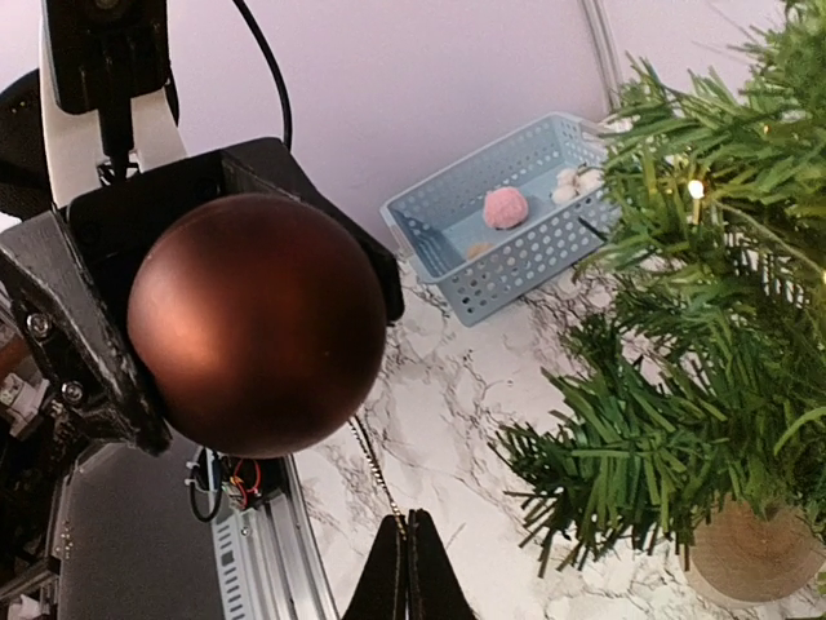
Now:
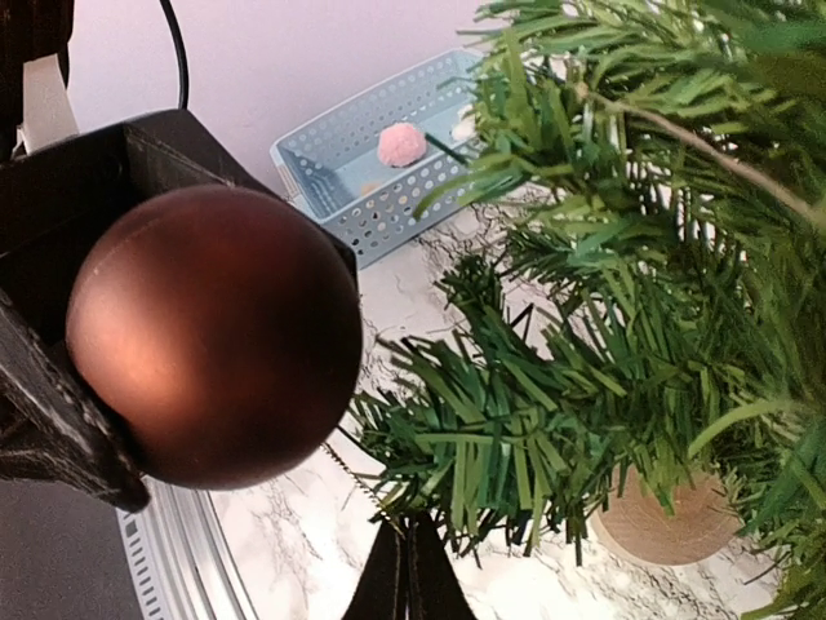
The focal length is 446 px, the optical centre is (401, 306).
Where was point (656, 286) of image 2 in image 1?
[747, 333]
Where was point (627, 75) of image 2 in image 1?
[725, 172]
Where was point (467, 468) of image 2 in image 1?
[609, 477]
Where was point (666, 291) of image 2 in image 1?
[755, 338]
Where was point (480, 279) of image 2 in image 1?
[602, 333]
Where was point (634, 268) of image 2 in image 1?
[728, 319]
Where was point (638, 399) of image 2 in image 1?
[735, 424]
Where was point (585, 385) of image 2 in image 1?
[696, 412]
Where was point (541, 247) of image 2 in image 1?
[647, 305]
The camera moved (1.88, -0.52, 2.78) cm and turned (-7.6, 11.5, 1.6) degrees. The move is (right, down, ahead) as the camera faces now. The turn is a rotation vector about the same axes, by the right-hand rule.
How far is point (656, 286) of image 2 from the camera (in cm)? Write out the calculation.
Same point in image 1: (747, 333)
Lens distortion: too large to triangulate
Estimated depth ≈ 9.7 cm
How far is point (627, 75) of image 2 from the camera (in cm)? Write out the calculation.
Same point in image 1: (725, 172)
Lens distortion: too large to triangulate
Estimated depth ≈ 6.8 cm
